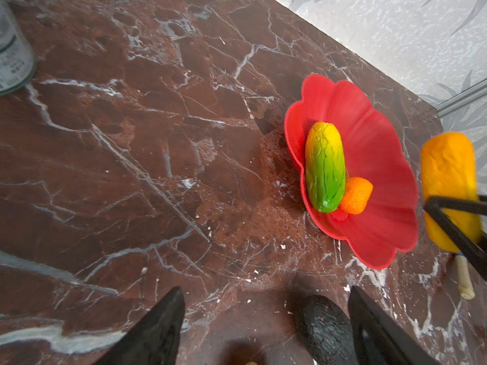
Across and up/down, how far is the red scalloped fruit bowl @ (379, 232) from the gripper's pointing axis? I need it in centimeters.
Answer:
16.4 centimeters to the right, 10.3 centimeters down.
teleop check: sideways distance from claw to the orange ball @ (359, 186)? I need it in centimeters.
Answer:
12.4 centimeters to the right.
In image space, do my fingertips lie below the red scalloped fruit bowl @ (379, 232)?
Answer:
Yes.
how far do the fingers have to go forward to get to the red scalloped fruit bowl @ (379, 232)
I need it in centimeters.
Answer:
Around 16.6 centimeters.
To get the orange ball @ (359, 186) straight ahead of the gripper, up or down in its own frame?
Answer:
Down.
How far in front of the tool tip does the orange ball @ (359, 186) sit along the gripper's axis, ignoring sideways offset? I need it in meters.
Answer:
Around 0.172 meters.
